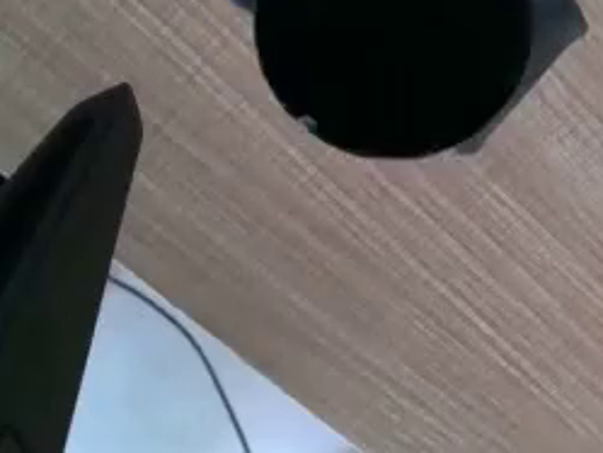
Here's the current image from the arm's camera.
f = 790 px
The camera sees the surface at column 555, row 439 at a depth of 0.284 meters.
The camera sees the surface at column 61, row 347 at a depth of 0.100 meters.
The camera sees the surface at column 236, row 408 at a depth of 1.239 meters.
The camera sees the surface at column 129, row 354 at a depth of 1.208 meters.
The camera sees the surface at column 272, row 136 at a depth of 0.236 meters.
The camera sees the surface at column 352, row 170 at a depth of 0.241 meters.
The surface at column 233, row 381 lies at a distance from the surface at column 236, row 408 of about 0.044 meters.
